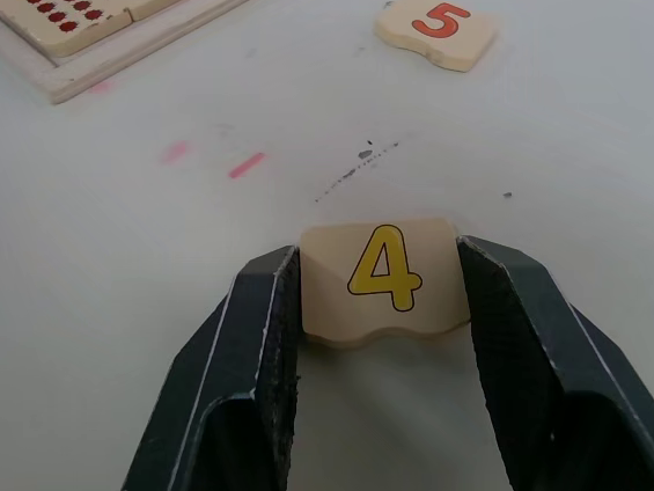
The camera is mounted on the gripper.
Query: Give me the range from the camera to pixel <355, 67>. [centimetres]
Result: 13.7 cm
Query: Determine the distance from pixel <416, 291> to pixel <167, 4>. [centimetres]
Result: 12.6 cm
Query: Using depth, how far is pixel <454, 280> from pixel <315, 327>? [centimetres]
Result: 3.1 cm
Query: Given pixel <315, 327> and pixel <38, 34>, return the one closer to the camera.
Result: pixel <315, 327>
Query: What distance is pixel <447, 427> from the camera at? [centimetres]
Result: 8.5 cm
